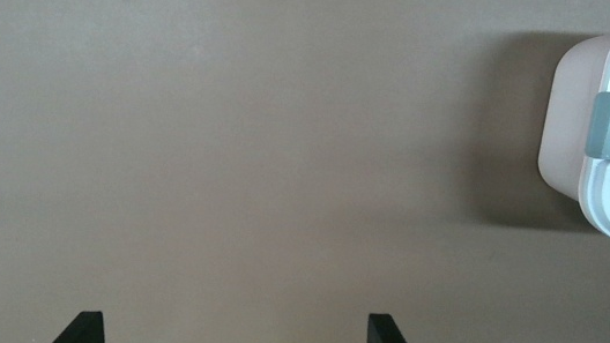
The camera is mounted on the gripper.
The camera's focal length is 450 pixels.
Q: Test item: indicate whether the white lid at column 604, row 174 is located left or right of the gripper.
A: right
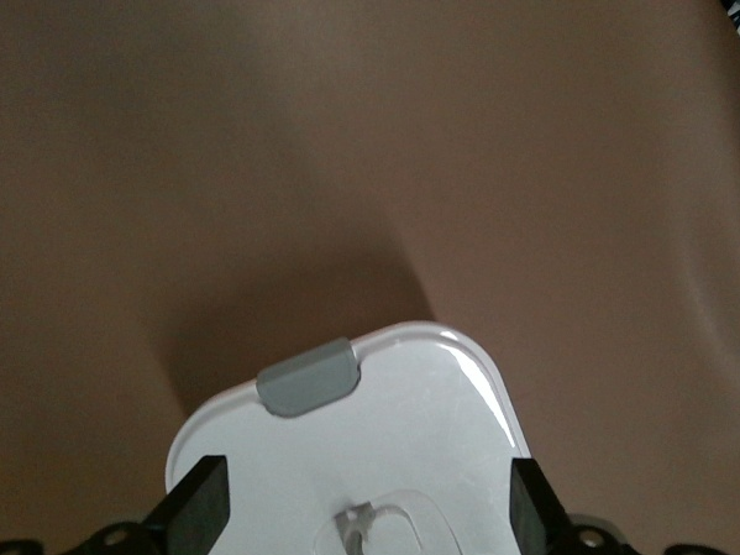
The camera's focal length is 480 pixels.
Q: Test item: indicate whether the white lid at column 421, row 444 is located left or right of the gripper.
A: right
